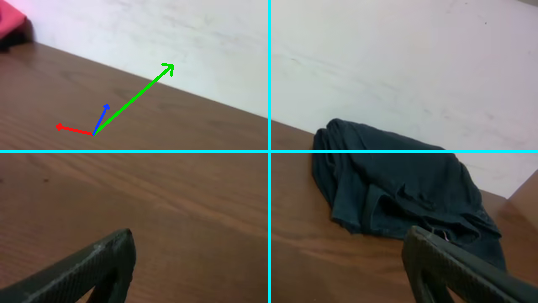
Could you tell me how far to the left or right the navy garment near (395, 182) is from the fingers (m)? 0.174m to the right.
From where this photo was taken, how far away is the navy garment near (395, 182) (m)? 0.370m.
